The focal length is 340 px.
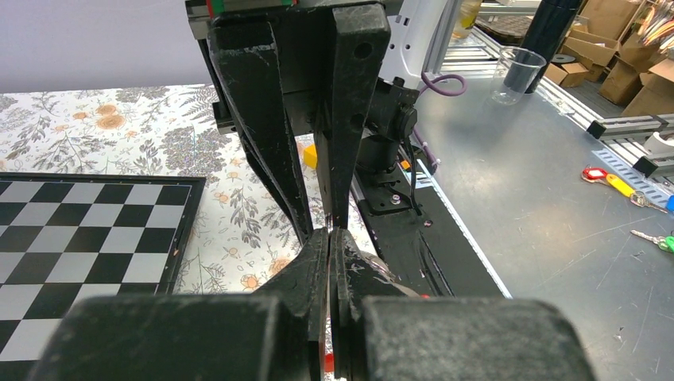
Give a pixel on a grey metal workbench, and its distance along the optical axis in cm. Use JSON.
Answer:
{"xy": [556, 199], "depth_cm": 51.6}

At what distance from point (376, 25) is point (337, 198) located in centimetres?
7.8

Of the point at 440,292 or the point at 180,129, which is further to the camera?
the point at 180,129

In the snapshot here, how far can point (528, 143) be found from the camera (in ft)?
2.027

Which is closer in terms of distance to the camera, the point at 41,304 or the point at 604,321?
the point at 41,304

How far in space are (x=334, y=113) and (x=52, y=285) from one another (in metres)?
0.358

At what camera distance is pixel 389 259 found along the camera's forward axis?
412 millimetres

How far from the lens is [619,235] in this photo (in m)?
0.474

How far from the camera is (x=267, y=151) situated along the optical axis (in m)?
0.143

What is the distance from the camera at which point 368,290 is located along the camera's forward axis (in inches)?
3.21

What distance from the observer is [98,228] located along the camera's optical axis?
381 mm

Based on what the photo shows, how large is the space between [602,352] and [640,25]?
3462 millimetres

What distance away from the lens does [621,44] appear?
2724 mm

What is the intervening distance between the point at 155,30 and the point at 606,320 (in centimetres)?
79.5

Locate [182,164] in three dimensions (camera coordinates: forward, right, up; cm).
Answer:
(49.7, -22.8, 4.3)

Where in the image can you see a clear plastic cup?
(517,75)

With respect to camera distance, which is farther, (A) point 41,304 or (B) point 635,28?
(B) point 635,28

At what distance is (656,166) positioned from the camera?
22.42 inches

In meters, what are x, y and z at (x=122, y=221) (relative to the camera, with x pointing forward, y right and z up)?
(0.391, -0.250, -0.031)
